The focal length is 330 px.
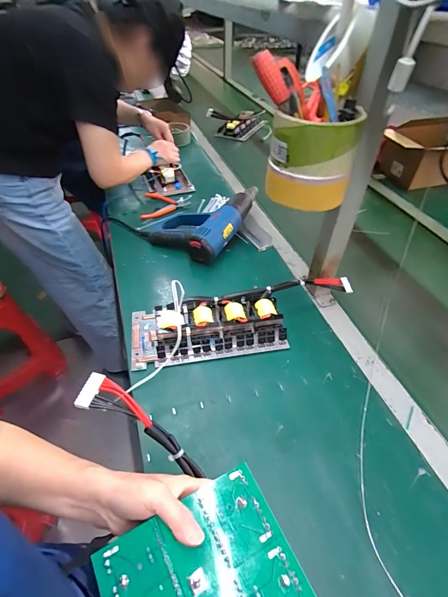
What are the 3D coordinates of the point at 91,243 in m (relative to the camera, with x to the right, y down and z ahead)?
(-0.422, -0.175, 1.037)

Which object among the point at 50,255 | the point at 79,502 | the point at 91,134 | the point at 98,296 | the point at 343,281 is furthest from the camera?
the point at 98,296

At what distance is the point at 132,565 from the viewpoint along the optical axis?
0.822 feet

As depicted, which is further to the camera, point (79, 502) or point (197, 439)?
point (197, 439)

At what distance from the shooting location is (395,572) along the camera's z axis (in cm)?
38.6

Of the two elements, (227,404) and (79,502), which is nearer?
(79,502)

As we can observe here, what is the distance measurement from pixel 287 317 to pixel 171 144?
2.325 ft

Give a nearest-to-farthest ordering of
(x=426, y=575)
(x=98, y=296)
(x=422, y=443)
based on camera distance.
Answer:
(x=426, y=575)
(x=422, y=443)
(x=98, y=296)

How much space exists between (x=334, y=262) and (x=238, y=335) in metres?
0.246

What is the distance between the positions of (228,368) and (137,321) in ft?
0.678

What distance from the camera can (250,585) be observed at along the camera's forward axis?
250mm

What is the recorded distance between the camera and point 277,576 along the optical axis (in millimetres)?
254

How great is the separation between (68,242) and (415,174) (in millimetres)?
1103

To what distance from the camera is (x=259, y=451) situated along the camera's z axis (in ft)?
1.594

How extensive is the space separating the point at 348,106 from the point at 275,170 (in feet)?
0.437

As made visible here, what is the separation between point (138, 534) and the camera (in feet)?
0.862

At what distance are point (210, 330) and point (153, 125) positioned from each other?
2.729ft

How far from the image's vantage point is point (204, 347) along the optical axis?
587mm

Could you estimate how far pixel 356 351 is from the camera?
60.9 cm

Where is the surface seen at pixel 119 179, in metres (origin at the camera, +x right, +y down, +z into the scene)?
(-0.284, -0.323, 0.884)

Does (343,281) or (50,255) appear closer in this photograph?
(343,281)

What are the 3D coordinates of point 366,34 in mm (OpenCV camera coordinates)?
(185, -344, 424)

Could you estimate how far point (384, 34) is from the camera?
1.316ft
